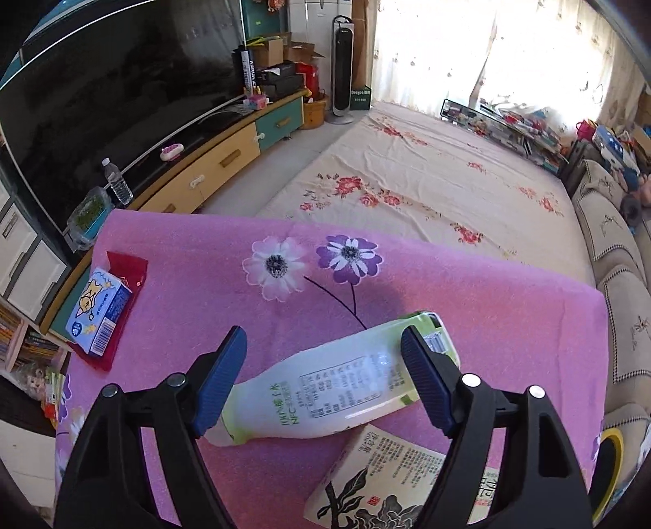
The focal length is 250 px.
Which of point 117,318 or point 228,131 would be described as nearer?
point 117,318

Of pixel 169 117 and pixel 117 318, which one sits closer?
pixel 117 318

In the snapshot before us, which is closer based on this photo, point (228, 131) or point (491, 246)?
point (491, 246)

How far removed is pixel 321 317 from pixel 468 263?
0.13 metres

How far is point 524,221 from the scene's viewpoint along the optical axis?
99.0 centimetres

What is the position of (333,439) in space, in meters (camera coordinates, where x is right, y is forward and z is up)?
(0.007, 0.136, -0.113)

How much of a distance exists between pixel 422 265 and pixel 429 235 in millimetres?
808

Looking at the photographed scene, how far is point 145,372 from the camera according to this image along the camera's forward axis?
0.15 m

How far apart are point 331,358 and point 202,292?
0.13 metres

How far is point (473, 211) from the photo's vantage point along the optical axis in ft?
3.28

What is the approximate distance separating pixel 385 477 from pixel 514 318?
0.16m

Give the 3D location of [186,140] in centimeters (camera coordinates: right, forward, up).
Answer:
(-70.5, 104.1, 65.5)

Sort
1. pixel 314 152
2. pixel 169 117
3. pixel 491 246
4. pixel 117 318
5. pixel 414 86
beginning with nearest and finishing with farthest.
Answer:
1. pixel 117 318
2. pixel 491 246
3. pixel 169 117
4. pixel 314 152
5. pixel 414 86

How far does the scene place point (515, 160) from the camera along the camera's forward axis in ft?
4.47

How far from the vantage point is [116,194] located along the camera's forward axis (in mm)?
753

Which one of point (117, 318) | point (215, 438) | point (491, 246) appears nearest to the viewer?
point (215, 438)

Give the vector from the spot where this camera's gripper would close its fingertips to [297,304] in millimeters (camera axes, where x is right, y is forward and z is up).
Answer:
(-20, 54, 8)

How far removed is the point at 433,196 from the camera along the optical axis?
3.438 feet

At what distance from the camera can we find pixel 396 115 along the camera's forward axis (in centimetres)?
161.4

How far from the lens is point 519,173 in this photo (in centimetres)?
126.6

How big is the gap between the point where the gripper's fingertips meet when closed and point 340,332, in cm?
4.9

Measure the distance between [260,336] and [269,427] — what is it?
7.5 cm

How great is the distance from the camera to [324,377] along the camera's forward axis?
114mm

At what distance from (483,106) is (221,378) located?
2.65 metres

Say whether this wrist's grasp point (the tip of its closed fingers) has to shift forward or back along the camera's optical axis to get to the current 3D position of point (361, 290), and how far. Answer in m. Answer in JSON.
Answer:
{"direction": "forward", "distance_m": 0.053}

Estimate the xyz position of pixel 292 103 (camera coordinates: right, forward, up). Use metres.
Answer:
(-0.205, 1.440, 1.106)

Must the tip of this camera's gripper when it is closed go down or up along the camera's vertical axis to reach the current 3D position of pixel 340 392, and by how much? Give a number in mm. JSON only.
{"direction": "down", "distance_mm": 24}
